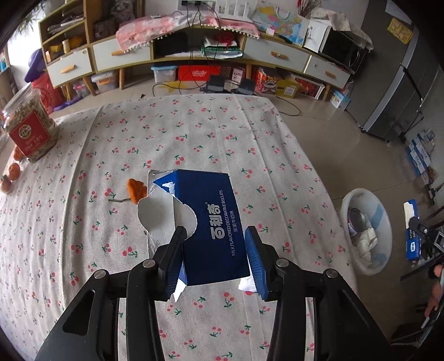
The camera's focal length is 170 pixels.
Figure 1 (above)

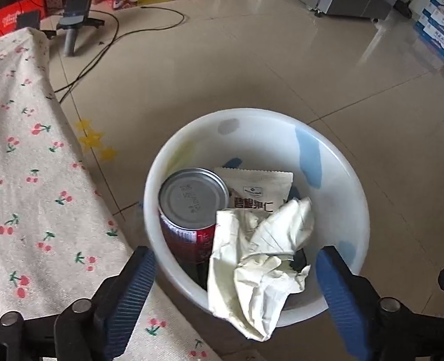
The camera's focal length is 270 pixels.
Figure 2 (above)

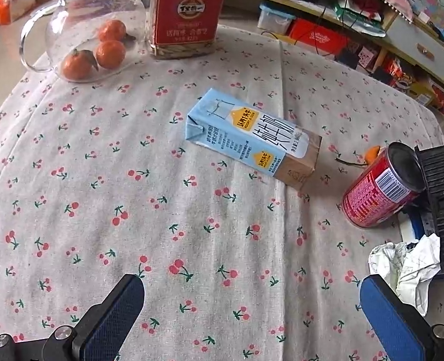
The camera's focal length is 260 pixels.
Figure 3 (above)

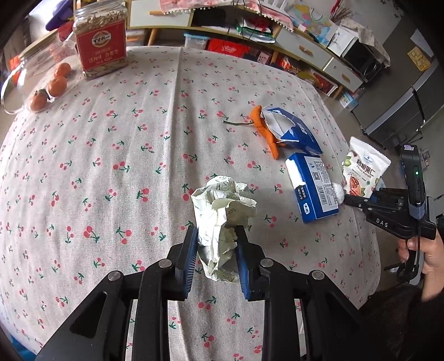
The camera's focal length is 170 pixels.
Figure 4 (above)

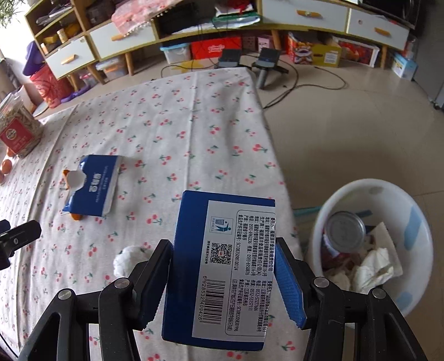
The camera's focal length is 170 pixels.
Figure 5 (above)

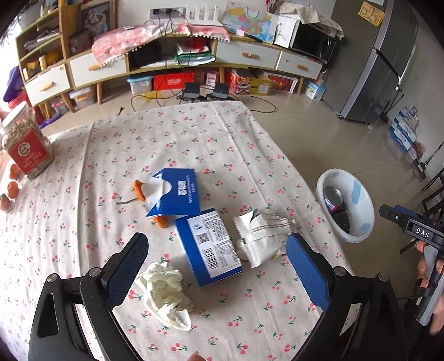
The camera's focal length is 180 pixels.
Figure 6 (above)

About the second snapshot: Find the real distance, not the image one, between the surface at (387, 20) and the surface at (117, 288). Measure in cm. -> 264.5 cm.
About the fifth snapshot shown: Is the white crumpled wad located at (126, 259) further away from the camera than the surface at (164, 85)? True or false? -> False.
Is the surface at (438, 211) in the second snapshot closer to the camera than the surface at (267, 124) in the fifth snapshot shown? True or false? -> False.
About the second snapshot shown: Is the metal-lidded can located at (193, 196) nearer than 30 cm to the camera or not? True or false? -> True.
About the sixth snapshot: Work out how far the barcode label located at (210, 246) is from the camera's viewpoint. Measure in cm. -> 19.7 cm.
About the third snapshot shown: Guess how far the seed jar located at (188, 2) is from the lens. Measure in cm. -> 24.9 cm.
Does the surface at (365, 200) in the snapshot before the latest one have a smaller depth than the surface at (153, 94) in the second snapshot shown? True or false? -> True.
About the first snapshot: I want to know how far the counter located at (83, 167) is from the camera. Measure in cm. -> 20.6 cm.
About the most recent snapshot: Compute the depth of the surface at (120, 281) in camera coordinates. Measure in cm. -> 6.4 cm.
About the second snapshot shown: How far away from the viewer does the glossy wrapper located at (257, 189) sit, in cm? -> 24.7 cm.
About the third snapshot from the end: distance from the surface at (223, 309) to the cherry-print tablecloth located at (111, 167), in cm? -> 18.1 cm.
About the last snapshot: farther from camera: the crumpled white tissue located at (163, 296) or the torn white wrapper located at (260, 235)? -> The torn white wrapper.
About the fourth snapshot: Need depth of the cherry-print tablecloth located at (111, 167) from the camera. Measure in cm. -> 15.3 cm.
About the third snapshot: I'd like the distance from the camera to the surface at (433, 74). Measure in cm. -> 95.2 cm.
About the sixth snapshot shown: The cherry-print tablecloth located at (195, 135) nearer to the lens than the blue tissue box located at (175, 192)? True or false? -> False.
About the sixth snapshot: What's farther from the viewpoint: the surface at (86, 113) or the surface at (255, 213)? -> The surface at (86, 113).
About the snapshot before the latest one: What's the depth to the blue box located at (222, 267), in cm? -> 9.9 cm.
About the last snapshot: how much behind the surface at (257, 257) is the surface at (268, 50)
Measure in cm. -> 76.9 cm.
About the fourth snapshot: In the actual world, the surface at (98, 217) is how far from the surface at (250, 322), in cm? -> 18.2 cm.
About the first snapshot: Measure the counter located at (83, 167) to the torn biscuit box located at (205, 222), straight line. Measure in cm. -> 23.2 cm.
